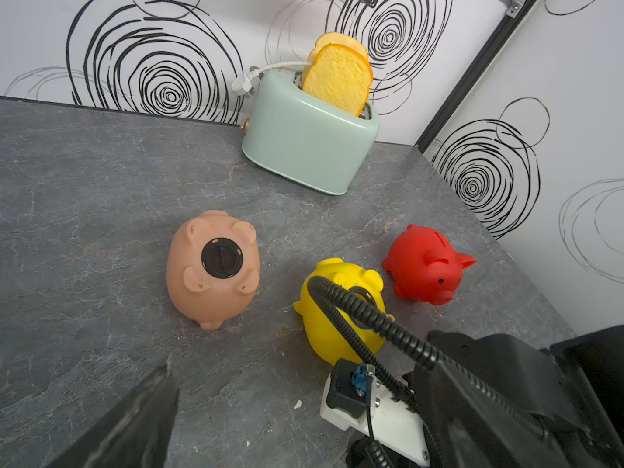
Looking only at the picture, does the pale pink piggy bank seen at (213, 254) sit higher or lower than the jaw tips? Higher.
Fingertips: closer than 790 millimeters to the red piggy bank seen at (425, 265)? Yep.
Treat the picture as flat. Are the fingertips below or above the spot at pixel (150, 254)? Below.
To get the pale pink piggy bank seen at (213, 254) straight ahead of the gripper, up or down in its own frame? down
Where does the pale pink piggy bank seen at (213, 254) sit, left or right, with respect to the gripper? left
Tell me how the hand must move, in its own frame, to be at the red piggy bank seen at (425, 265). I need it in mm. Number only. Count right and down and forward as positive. (186, 182, 295)
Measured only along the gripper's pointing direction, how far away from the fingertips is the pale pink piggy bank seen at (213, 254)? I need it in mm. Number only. 196
